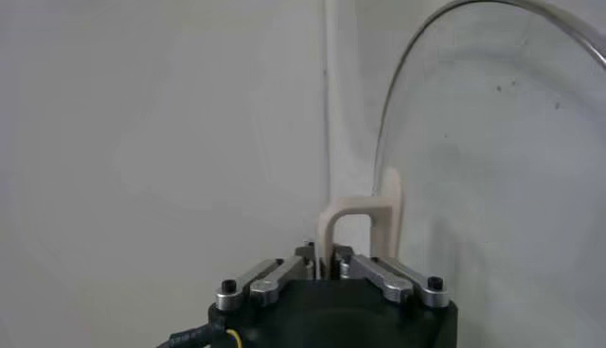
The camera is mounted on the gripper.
Along the camera's viewing axis, pixel (x=323, y=200) is 647 millimetres out.
The distance between the lens and pixel (x=405, y=82) is 268 millimetres.
From the lens, pixel (x=115, y=44) is about 540 millimetres away.
